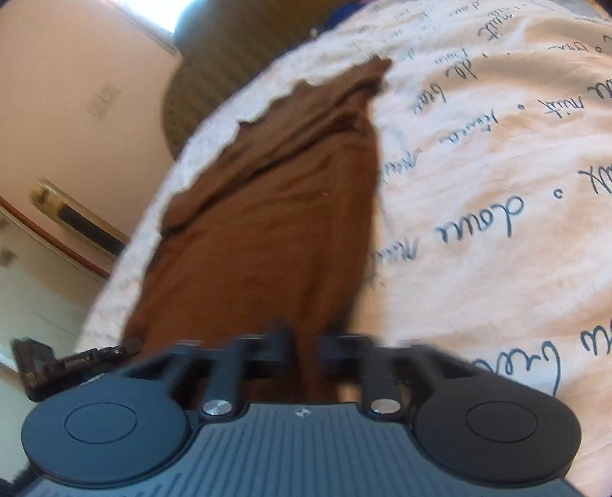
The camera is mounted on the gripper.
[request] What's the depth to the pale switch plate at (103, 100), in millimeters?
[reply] 925
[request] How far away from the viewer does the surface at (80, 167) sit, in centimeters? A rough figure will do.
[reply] 100
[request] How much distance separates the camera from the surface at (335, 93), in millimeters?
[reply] 282
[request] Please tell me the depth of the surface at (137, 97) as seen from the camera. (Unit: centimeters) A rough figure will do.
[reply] 99
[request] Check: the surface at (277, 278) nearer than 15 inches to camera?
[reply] Yes
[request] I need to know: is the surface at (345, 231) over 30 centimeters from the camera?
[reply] No
